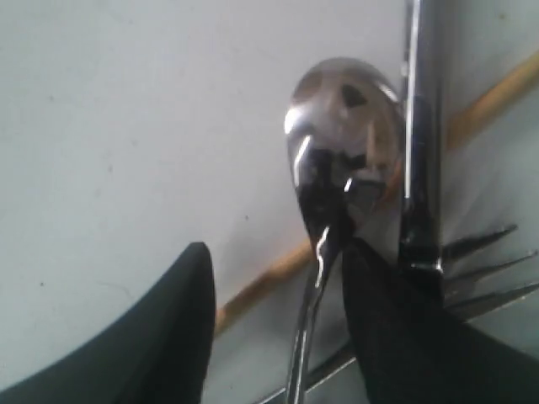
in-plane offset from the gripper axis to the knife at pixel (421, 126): 0.041 metres right and 0.048 metres up
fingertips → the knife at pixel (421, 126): 0.063 metres
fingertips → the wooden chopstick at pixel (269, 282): 0.010 metres
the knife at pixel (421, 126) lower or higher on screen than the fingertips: higher
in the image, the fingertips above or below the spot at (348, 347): above
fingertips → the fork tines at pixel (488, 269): 0.063 metres
